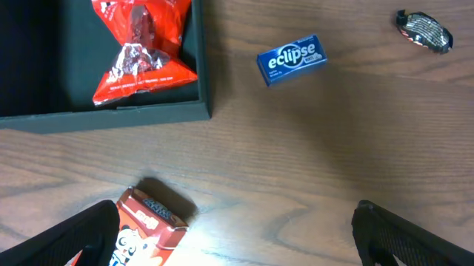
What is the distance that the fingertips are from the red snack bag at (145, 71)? around 20.1cm
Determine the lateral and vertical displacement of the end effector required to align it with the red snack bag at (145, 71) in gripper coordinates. 9.2cm left and 2.6cm up
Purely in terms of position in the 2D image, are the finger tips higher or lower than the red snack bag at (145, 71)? lower
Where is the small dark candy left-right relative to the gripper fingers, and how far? 23.2cm right
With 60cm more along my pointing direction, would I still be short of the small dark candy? no
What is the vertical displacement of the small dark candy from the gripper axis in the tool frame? 6.5cm up
